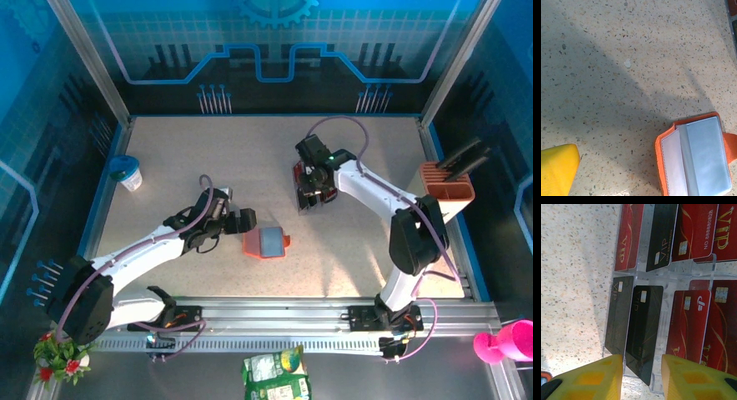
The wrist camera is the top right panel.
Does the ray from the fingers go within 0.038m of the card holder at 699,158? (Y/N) N
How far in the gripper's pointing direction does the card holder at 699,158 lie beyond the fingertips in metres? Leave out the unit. 0.070
